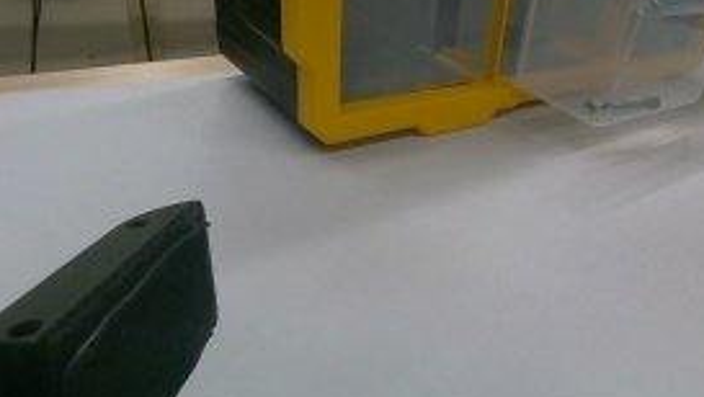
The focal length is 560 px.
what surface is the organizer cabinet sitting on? a plain white surface
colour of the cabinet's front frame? yellow
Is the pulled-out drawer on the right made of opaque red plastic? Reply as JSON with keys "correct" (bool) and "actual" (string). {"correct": false, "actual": "clear, see-through plastic"}
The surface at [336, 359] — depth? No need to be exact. 190 millimetres
